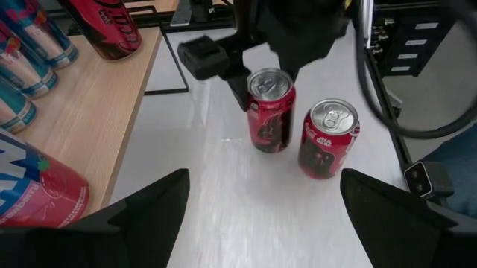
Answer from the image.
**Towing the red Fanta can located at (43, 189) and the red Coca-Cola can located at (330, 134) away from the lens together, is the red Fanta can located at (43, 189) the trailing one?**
yes

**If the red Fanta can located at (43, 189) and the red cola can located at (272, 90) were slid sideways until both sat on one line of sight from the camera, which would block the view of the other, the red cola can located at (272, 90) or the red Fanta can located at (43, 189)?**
the red Fanta can

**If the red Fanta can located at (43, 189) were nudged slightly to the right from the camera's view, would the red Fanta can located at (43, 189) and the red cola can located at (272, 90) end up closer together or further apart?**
closer together

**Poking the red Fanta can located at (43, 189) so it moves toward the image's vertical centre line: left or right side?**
left

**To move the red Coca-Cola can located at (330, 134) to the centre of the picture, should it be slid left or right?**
left

